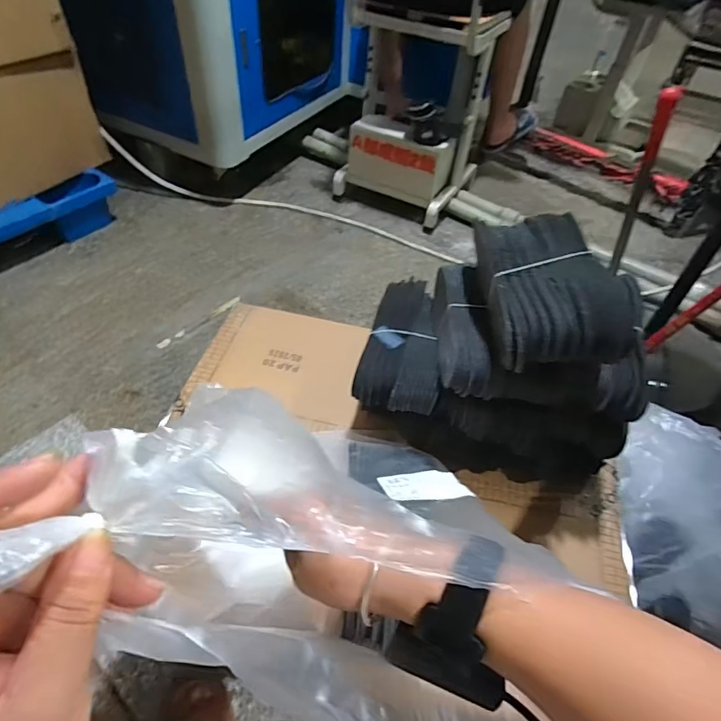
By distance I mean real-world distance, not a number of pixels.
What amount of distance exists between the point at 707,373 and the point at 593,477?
2.664 ft

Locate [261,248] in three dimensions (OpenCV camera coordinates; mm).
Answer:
(-317, -359, 1486)

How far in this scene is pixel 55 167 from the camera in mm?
1399

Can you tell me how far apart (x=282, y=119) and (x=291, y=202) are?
0.305 metres

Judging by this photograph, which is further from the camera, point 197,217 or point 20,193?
point 197,217

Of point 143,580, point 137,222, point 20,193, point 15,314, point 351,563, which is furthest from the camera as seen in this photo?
point 137,222

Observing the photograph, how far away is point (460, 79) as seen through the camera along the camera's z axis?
186.9cm

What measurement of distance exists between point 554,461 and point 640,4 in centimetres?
206.8

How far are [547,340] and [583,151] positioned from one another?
180.2 centimetres

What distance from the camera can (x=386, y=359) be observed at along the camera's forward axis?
0.556 metres

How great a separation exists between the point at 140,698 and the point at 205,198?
4.950 ft

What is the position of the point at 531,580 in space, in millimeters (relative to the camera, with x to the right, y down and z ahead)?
(91, 117, 246)

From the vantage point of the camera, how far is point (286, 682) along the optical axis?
0.242 metres

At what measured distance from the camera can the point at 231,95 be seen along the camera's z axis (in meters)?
1.423

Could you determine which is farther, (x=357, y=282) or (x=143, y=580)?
(x=357, y=282)

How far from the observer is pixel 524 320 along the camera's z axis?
1.357 feet

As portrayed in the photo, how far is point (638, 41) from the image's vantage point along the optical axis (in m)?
1.996

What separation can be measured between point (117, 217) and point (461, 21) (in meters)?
1.217

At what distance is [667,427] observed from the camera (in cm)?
83.1

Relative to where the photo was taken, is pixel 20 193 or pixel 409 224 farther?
pixel 409 224

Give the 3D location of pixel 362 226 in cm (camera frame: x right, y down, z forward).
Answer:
(0.7, -46.8, 162.2)

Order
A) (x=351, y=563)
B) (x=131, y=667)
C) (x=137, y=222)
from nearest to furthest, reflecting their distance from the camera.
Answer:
(x=351, y=563) → (x=131, y=667) → (x=137, y=222)

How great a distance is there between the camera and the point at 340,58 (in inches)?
73.88
